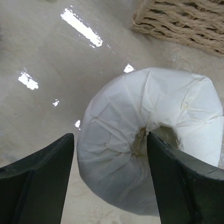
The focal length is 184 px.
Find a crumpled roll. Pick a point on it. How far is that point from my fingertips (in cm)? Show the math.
Where the fingertips would meet: pixel (109, 136), depth ≈ 14.9 cm
Crumpled roll: pixel (154, 93), depth ≈ 12.0 cm
Forward = object depth - fingertip depth = 12.0 - 14.9 = -2.9 cm
Right of the fingertips ≈ 2.9 cm
Down from the fingertips ≈ -3.2 cm
Total distance = √(forward² + right² + down²) = √((-2.9)² + 2.9² + (-3.2)²) = 5.2 cm
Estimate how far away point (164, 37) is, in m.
0.213
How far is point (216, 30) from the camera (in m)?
0.169
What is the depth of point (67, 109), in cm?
23.5
